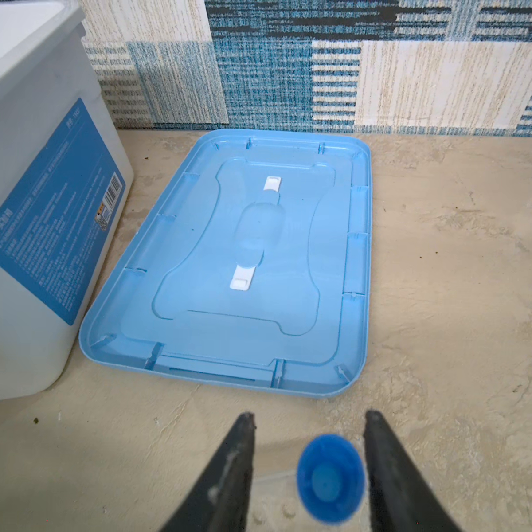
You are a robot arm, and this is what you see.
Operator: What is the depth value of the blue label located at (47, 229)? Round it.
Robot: 24 cm
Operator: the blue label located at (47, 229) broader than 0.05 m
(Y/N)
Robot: Y
